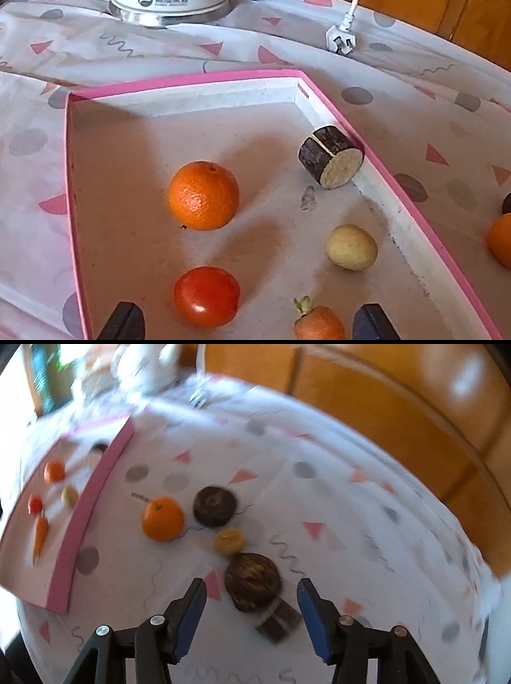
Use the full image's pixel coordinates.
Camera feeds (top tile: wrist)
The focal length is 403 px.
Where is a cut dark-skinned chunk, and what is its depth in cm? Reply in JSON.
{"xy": [331, 158], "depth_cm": 23.9}
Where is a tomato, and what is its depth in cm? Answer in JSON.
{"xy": [207, 295], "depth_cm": 17.4}
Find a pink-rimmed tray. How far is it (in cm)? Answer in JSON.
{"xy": [441, 265], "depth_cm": 20.4}
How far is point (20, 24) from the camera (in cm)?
38.0
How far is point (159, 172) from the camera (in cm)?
25.0
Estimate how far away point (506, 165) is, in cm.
34.0
